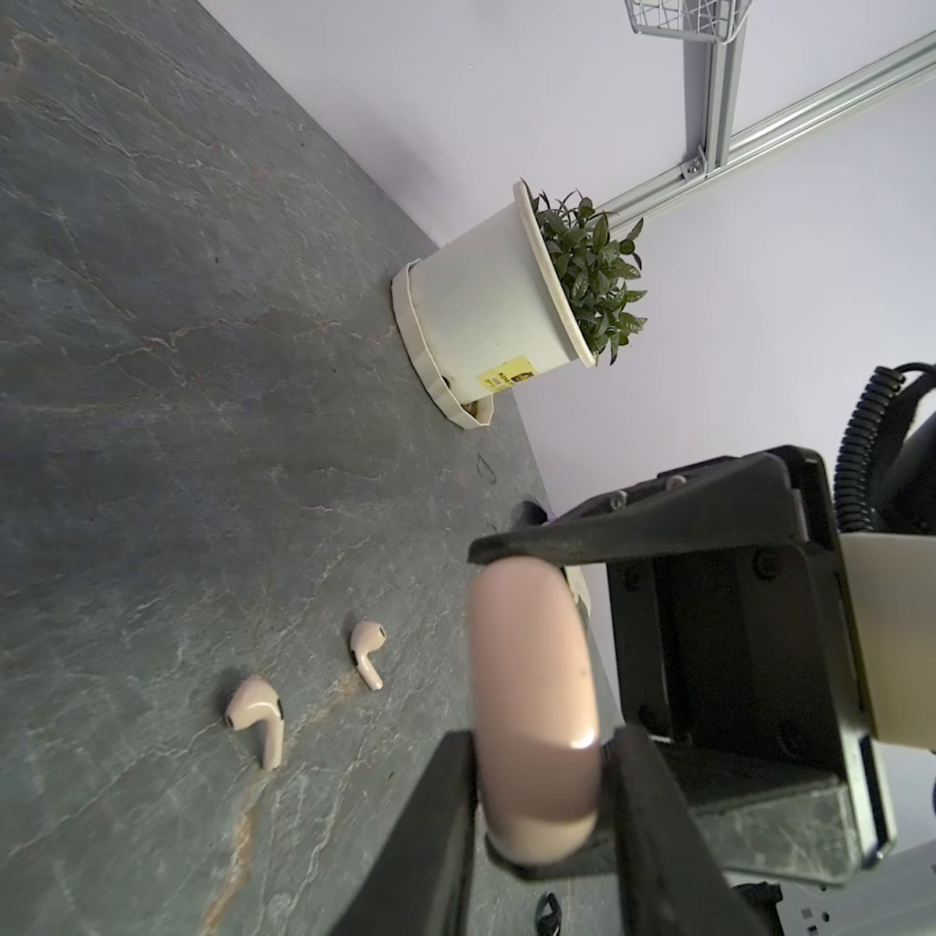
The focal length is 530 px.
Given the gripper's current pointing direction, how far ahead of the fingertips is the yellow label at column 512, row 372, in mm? 407 mm
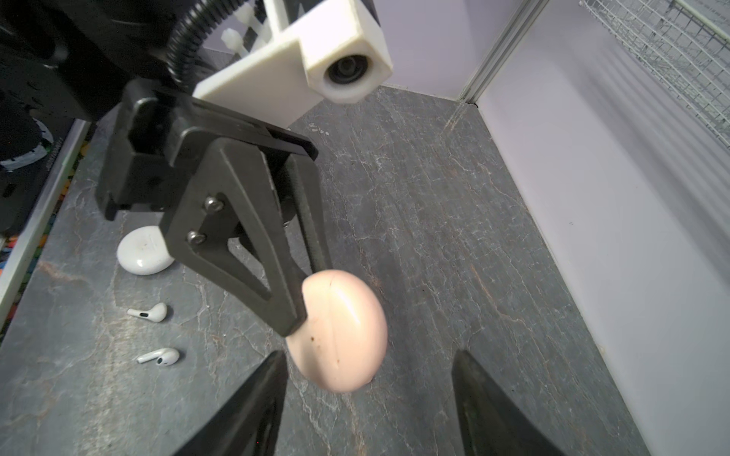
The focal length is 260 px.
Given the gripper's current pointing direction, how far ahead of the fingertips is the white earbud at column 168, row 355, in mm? 92 mm
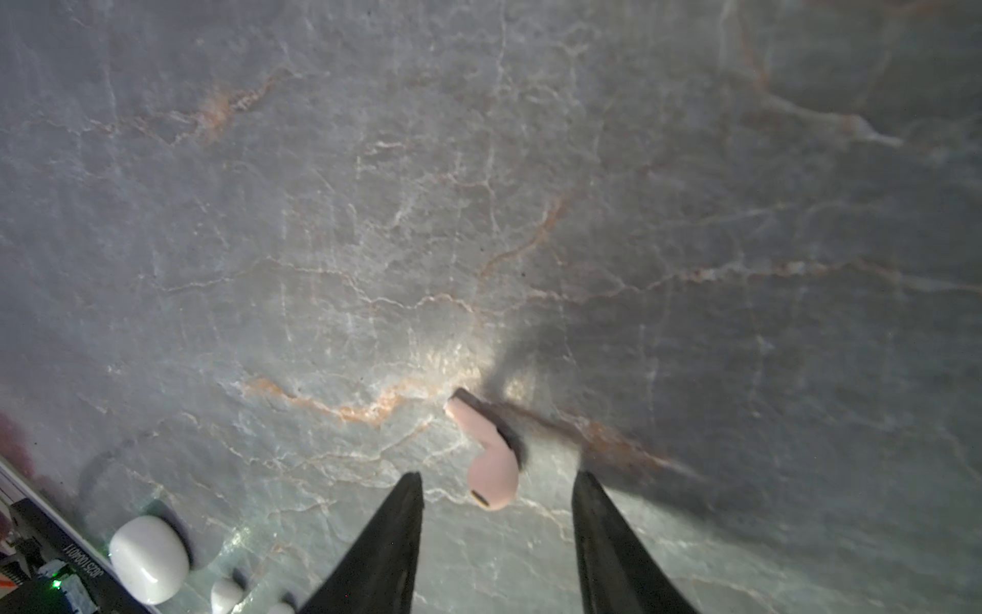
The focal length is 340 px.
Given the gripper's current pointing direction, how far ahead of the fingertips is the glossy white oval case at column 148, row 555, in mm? 52 mm
